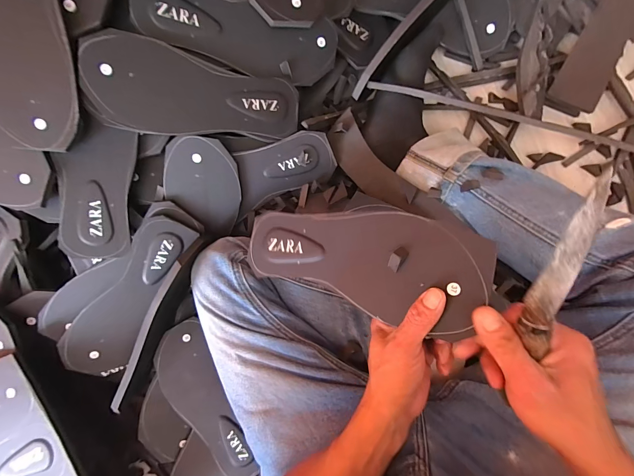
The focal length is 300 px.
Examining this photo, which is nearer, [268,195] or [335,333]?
[335,333]

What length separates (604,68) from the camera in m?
0.423

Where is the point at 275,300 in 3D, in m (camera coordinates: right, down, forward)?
(-0.052, 0.080, 0.387)

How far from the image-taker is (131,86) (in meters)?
0.357

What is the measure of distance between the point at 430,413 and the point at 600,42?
1.766ft

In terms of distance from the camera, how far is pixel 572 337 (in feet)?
0.707

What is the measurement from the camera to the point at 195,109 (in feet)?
1.280

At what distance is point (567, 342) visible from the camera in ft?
0.704

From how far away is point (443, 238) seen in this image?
263 millimetres

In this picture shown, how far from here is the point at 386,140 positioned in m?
0.428

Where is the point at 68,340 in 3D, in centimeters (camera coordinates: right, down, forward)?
(-33.2, 13.7, 40.6)

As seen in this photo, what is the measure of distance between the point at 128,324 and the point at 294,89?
406mm

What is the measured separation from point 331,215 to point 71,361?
40.8 centimetres

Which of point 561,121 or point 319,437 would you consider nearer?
point 319,437

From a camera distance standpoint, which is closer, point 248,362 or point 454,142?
point 248,362

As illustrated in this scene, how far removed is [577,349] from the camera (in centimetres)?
21.2

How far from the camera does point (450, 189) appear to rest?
0.399m

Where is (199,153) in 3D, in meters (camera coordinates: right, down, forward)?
(-0.156, -0.112, 0.402)

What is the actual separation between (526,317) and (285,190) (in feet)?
1.100

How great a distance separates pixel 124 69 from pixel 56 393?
418 mm

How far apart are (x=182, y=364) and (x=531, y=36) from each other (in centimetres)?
68.9
